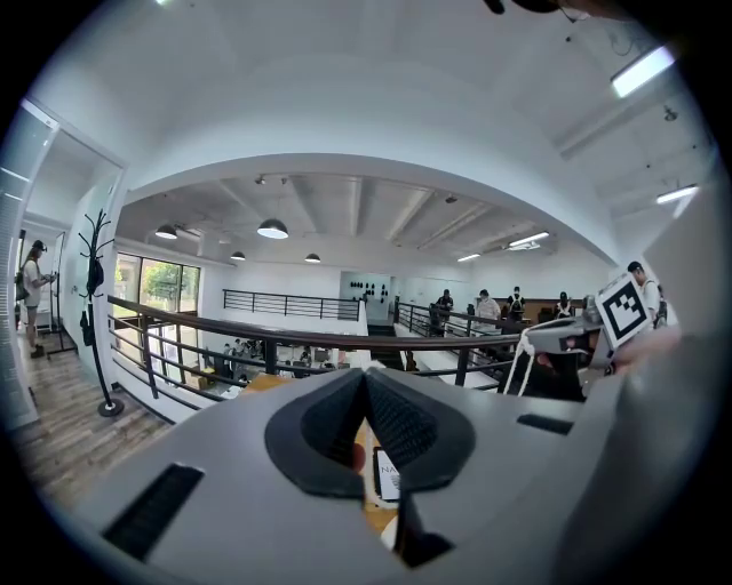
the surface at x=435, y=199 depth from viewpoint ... 364.4 cm
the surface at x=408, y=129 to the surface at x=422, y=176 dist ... 36.1 cm
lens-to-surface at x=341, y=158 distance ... 90.7 cm
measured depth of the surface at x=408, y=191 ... 355.9 cm
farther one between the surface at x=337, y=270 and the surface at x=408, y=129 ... The surface at x=337, y=270
